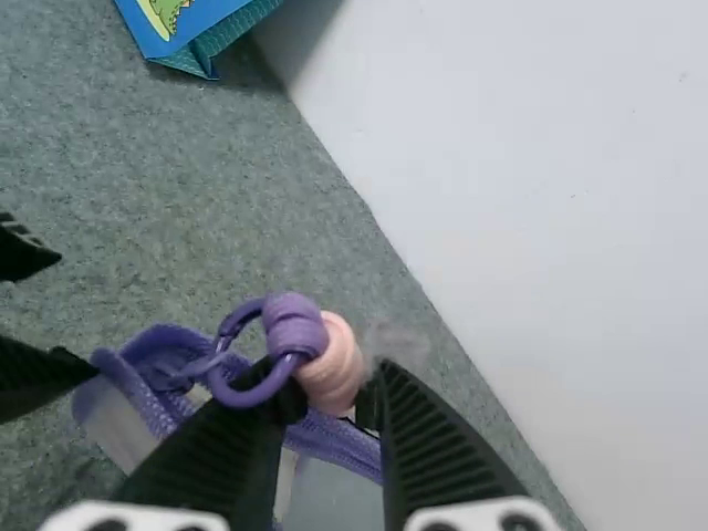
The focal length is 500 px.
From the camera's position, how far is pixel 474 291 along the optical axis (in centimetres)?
49.4

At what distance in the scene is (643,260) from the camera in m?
0.390

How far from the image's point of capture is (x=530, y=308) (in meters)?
0.459

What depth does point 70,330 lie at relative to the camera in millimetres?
322

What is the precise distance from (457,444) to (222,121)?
0.481m

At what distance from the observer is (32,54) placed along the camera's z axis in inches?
16.77

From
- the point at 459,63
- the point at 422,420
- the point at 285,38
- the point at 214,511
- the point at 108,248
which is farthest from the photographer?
the point at 285,38

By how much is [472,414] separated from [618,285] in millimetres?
173

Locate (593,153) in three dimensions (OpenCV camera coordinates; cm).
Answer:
(18.1, -9.0, 39.6)

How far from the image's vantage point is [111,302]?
34.6cm

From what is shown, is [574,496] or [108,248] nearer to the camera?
[108,248]

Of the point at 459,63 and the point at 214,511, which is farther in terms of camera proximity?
the point at 459,63

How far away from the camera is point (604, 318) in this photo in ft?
1.373

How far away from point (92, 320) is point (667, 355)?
1.396 ft

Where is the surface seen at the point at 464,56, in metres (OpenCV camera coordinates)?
(0.089, -0.187, 0.446)

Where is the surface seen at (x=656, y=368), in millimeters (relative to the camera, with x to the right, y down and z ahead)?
(234, 82, 401)

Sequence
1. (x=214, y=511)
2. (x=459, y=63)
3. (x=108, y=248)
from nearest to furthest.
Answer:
(x=214, y=511), (x=108, y=248), (x=459, y=63)

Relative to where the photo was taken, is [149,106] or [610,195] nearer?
[610,195]

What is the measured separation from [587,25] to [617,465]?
1.201 feet

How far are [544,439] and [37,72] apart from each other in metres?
0.560

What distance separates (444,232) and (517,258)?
0.260 feet

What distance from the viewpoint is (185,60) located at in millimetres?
500

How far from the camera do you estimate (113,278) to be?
35.6 centimetres
